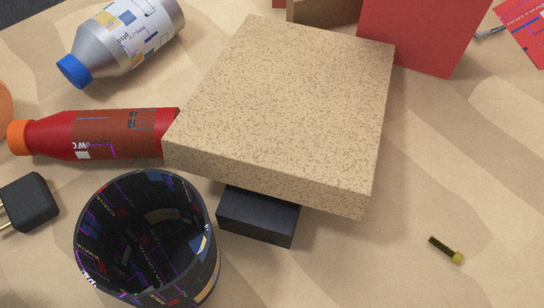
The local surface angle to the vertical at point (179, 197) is 2°.
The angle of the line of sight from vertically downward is 29°.
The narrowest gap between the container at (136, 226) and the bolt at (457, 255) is 6 inches.
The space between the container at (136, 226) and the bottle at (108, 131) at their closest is 2 inches.
